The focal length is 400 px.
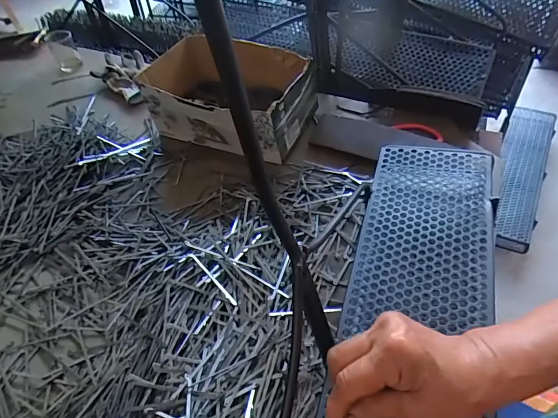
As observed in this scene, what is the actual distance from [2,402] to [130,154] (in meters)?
0.438

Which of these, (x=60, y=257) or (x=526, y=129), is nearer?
(x=60, y=257)

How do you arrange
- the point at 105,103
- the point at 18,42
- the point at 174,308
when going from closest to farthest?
the point at 174,308 < the point at 105,103 < the point at 18,42

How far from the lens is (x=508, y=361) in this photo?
27.1cm

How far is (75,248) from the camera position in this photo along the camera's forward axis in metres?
0.613

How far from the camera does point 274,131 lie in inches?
25.09

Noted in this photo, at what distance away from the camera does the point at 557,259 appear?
1.054 metres

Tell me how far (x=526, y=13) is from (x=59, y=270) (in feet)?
2.996

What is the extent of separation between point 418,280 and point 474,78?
50.8 cm

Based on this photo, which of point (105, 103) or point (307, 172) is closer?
point (307, 172)

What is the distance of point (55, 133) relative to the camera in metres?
0.782

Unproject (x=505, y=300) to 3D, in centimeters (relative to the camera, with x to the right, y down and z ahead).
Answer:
(56.1, 22.7, 98.9)

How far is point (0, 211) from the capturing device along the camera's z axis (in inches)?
25.99

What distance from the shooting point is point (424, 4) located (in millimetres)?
827

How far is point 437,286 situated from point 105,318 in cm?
41.9

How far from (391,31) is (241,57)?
36.0 centimetres

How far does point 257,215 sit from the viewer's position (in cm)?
60.6

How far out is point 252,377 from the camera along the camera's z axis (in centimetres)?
42.6

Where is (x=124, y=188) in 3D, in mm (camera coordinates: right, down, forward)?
(-269, -35, 696)

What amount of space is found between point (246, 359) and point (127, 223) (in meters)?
0.321

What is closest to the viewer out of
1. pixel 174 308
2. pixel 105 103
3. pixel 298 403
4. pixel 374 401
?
pixel 374 401

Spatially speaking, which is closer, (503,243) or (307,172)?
(307,172)

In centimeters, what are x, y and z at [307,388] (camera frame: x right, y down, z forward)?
(3.2, 19.8, 43.9)
